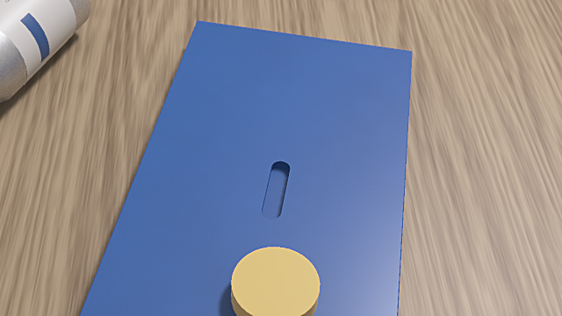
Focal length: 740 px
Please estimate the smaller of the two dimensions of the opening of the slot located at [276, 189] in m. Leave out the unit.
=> 0.009
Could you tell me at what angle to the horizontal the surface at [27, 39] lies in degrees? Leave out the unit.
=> 62
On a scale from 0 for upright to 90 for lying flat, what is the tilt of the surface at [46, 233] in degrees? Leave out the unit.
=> 90
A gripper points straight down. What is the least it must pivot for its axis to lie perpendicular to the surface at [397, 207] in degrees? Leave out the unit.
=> 0
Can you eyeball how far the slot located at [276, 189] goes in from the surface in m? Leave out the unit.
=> 0.004
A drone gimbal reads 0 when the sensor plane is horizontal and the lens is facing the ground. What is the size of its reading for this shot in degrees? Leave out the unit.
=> 44
